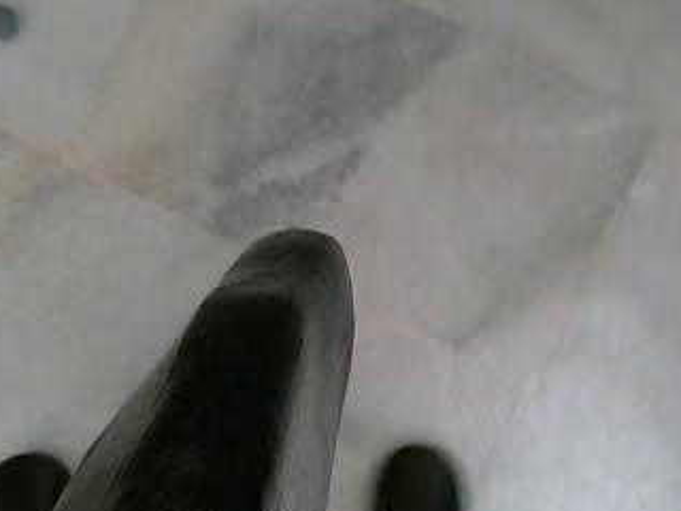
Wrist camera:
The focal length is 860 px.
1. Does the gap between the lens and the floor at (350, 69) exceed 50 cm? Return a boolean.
true
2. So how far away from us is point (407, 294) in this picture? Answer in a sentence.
The estimated depth of point (407, 294) from the camera is 67.3 cm.
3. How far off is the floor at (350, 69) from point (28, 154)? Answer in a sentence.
A string stretched from point (28, 154) to the floor at (350, 69) would measure 27.3 cm.
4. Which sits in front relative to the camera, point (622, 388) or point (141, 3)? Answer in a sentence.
Between point (622, 388) and point (141, 3), the lens is nearest to point (622, 388).
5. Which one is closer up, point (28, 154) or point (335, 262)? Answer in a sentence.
Looking at point (28, 154) and point (335, 262), the camera sits closer to point (335, 262).
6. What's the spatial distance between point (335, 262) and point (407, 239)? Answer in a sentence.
Going straight from point (335, 262) to point (407, 239) covers 59.4 cm.
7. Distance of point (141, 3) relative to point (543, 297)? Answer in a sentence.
The straight-line distance between point (543, 297) and point (141, 3) is 41.7 cm.
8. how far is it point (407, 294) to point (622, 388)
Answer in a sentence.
The straight-line distance between point (407, 294) and point (622, 388) is 18.1 cm.
